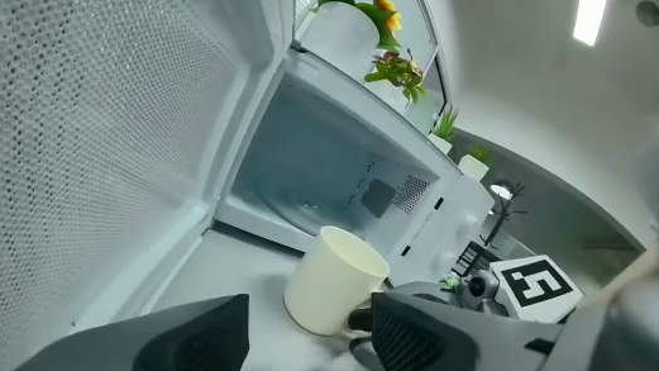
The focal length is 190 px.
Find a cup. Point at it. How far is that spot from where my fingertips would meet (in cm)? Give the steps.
Where the fingertips would meet: at (326, 289), depth ≈ 11.0 cm
Cup: at (335, 280), depth ≈ 15.5 cm
Ahead = object depth − fingertip depth = 15.5 − 11.0 = 4.5 cm
Right of the fingertips ≈ 1.1 cm
Down from the fingertips ≈ 1.4 cm
Total distance = √(ahead² + right² + down²) = √(4.5² + 1.1² + 1.4²) = 4.8 cm
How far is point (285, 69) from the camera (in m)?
0.188
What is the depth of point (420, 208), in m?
0.297
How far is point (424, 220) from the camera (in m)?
0.304
